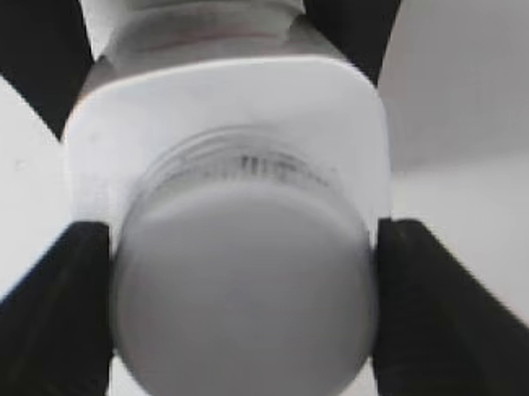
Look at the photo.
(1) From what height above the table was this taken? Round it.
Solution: Approx. 23 centimeters
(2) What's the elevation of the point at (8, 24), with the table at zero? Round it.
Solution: Approx. 8 centimeters
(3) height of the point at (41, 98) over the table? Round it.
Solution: Approx. 7 centimeters
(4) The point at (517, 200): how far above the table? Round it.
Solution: Approx. 0 centimeters
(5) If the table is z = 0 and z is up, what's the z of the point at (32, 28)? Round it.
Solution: Approx. 8 centimeters
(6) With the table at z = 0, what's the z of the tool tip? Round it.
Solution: Approx. 12 centimeters
